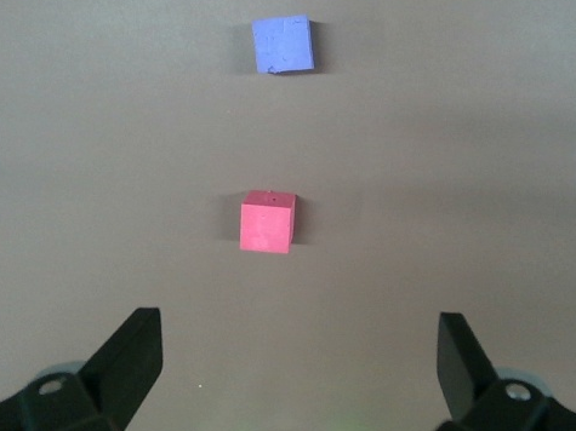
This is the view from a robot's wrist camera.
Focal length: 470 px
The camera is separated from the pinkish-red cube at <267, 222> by 56.7 cm.
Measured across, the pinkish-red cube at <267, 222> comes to 6.6 cm.
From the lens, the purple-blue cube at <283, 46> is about 52.4 cm away.
